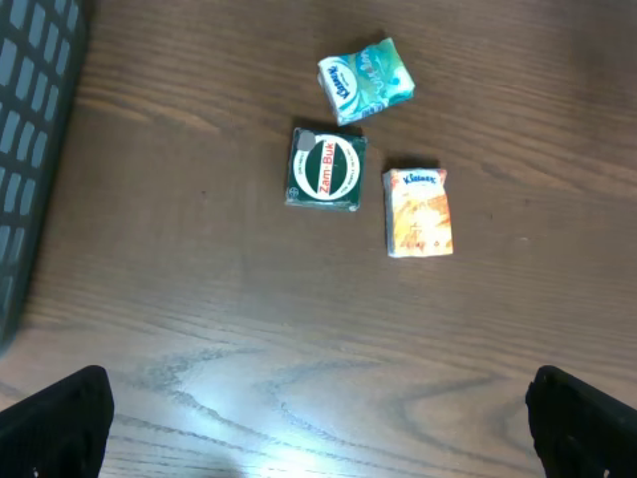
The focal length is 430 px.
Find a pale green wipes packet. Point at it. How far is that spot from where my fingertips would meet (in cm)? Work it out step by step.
Where the fingertips would meet: at (312, 392), depth ≈ 9.5 cm
Pale green wipes packet: at (364, 79), depth ≈ 35.7 cm
Ahead = object depth − fingertip depth = 35.7 − 9.5 = 26.2 cm
Right of the fingertips ≈ 4.0 cm
Down from the fingertips ≈ -16.7 cm
Total distance = √(ahead² + right² + down²) = √(26.2² + 4.0² + (-16.7)²) = 31.3 cm
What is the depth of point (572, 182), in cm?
40.6
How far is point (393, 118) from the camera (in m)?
0.394
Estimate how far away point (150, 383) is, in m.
0.360
